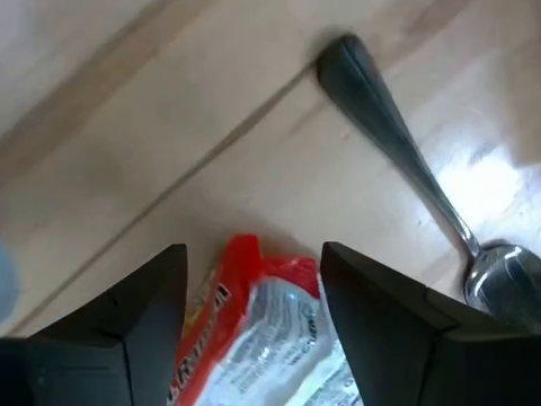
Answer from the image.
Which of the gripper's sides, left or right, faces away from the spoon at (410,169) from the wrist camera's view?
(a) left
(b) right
a

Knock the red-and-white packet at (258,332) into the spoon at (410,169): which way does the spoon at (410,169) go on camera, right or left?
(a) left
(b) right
b

